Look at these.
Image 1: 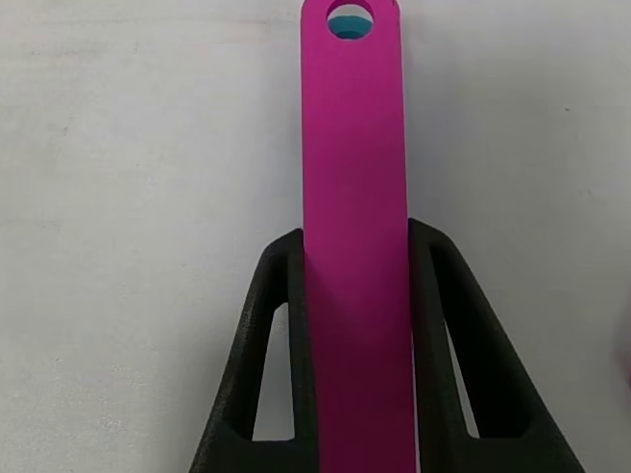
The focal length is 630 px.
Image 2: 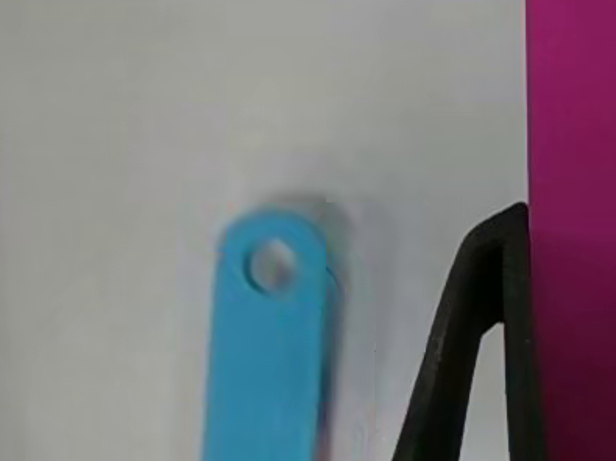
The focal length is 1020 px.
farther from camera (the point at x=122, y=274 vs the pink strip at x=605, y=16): the point at x=122, y=274
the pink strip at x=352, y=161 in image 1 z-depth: 12.2 cm
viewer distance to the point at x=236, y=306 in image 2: 18.2 cm
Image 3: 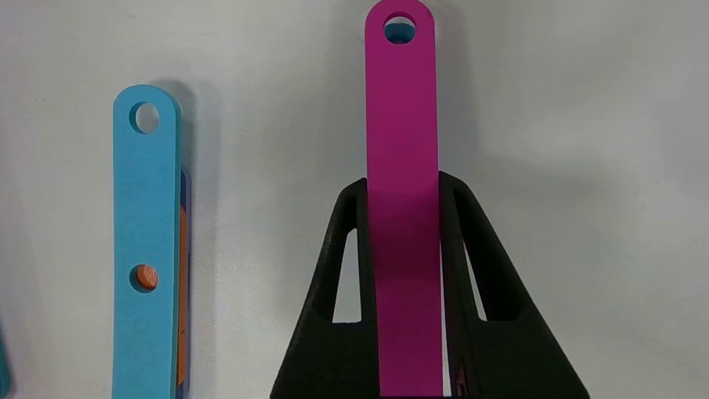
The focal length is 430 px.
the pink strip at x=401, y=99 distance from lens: 11.9 cm
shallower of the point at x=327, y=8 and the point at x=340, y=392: the point at x=340, y=392
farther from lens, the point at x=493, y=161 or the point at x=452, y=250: the point at x=493, y=161
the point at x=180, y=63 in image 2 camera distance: 20.0 cm
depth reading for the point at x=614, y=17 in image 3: 12.5 cm
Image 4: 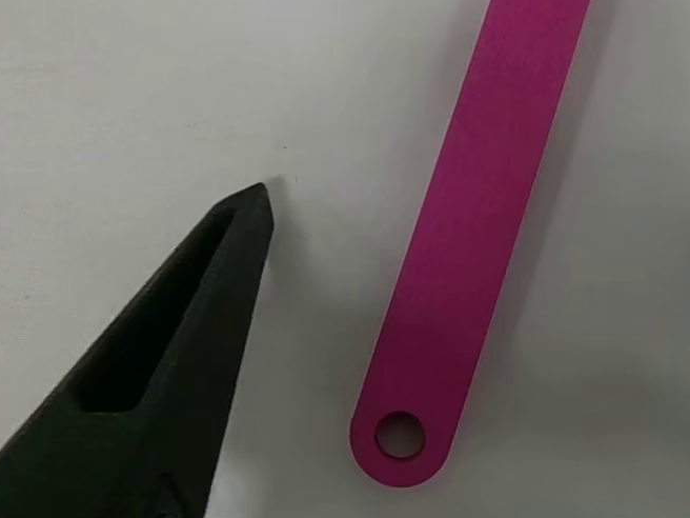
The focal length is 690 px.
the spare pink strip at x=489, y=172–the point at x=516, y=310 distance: 2.6 cm
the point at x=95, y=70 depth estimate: 14.5 cm
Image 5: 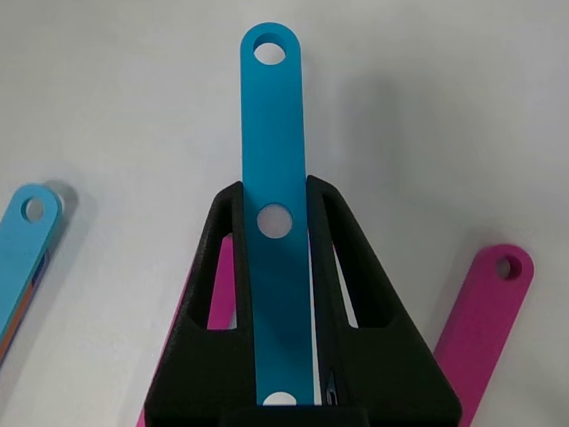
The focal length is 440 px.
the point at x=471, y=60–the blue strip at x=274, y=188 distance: 10.2 cm
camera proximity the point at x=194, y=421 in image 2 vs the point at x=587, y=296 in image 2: the point at x=587, y=296 in image 2
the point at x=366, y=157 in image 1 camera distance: 12.2 cm
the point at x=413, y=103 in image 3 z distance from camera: 11.9 cm
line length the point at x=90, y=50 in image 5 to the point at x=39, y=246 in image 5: 8.4 cm
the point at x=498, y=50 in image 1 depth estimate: 14.2 cm
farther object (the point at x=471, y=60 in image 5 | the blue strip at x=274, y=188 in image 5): the point at x=471, y=60 in image 5
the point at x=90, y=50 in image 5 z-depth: 17.5 cm
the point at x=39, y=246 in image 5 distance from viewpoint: 15.5 cm
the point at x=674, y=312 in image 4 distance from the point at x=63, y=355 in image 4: 11.5 cm
